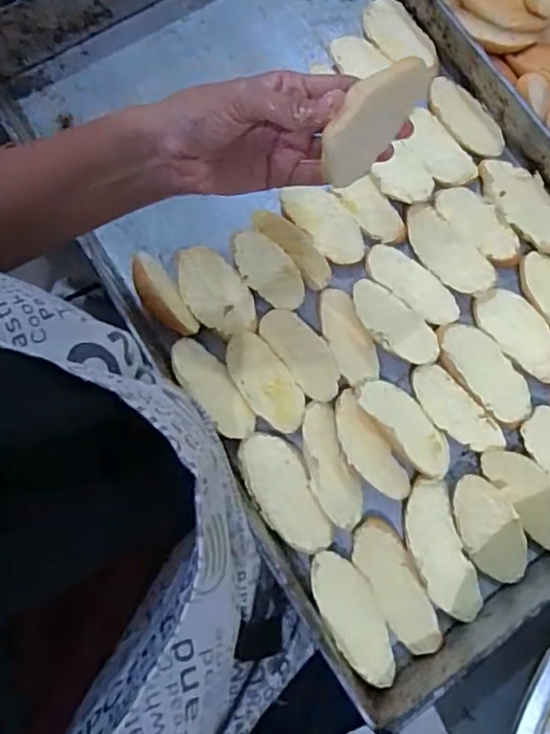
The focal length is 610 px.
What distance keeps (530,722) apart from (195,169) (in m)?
0.359

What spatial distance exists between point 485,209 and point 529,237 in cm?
4.4

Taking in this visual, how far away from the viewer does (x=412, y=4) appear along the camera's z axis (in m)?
0.508

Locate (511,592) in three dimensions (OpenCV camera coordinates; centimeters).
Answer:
(17.6, 16.3, 45.5)

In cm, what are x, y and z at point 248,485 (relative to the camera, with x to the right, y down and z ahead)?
(-1.6, 8.5, 48.4)

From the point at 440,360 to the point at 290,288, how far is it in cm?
13.6

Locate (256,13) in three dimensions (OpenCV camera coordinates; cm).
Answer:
(-1.8, -34.5, 56.8)

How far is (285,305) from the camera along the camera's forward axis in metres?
0.503

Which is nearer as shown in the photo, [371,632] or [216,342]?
[371,632]

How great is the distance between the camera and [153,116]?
351 millimetres

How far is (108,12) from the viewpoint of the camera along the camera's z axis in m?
0.563

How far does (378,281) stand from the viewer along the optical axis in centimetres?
50.0

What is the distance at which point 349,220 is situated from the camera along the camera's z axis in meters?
0.509

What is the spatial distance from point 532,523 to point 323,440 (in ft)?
0.552

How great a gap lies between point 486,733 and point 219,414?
29.9 centimetres

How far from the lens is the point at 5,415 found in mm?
261

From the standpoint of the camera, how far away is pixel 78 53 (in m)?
0.573

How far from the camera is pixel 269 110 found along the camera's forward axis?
330 millimetres

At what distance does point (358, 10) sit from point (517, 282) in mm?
300
